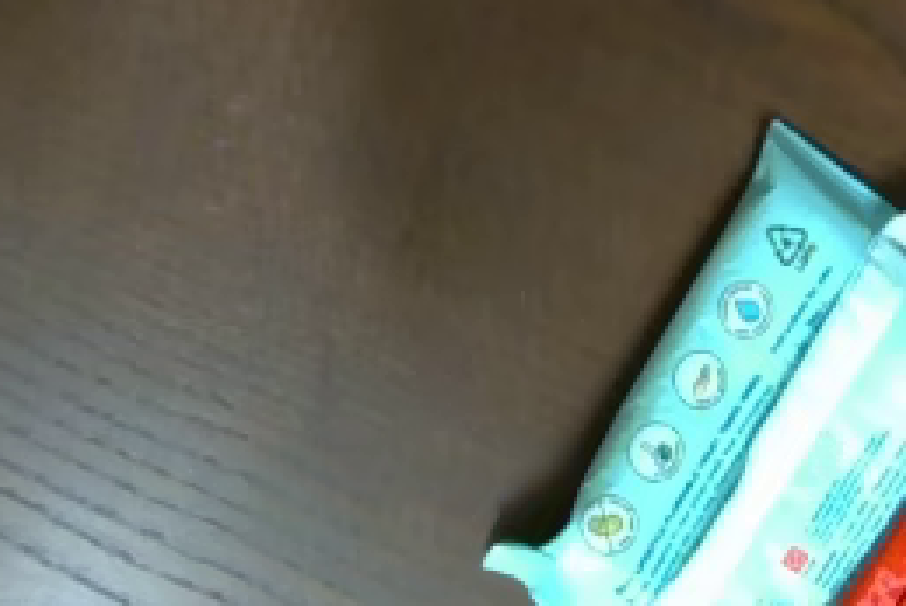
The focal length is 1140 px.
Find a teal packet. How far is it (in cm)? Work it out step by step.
Location: (788, 418)
Opposite edges: (646, 364), (888, 524)
Span in pixels = sqrt((888 - 646)^2 + (524 - 364)^2) = 290 px
True span ≈ 6.7 cm
Depth = focal length * true span / span in pixels = 1140 * 6.7 / 290 = 26.3 cm
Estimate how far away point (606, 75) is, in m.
0.265
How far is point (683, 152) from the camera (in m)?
0.269
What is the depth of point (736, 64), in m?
0.268
